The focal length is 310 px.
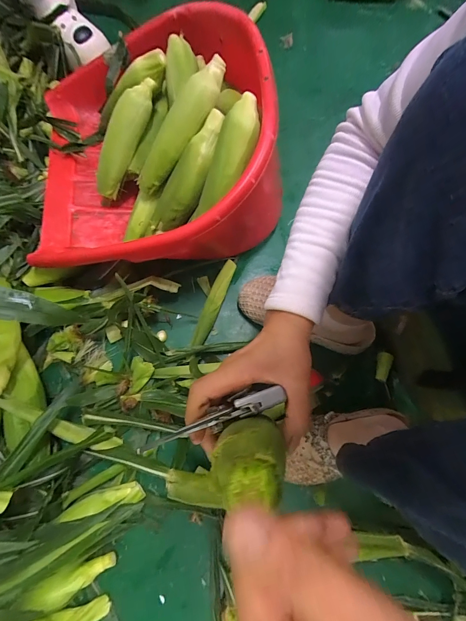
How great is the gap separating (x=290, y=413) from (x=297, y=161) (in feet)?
2.401

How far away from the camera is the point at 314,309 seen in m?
0.291

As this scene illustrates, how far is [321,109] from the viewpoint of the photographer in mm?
837

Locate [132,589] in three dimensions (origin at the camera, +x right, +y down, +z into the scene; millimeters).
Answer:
(-151, 420, 467)

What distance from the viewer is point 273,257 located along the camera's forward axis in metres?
0.623

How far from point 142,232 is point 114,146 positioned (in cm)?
14.9

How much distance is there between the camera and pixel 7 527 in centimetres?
42.0

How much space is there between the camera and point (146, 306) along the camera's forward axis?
526 mm

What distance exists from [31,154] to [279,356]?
0.731 metres

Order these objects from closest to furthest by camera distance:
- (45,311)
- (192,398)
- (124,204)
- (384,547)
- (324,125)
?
(192,398)
(45,311)
(384,547)
(124,204)
(324,125)

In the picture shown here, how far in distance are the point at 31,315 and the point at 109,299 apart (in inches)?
7.36

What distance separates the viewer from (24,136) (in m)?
0.664

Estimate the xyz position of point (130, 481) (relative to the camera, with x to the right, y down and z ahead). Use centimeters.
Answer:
(-16.5, 27.5, 49.9)

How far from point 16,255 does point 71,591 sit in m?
0.529

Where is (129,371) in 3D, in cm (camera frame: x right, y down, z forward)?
(-17.4, 10.3, 52.2)

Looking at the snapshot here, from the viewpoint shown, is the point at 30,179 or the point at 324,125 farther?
the point at 324,125

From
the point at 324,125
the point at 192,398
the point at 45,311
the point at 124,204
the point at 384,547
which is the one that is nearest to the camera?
the point at 192,398

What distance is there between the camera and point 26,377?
501 millimetres

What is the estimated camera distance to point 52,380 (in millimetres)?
545

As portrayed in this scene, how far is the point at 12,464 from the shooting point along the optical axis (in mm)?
423

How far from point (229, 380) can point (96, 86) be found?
0.773m

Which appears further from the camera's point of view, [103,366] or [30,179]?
[30,179]

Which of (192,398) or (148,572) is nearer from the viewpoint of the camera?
(192,398)
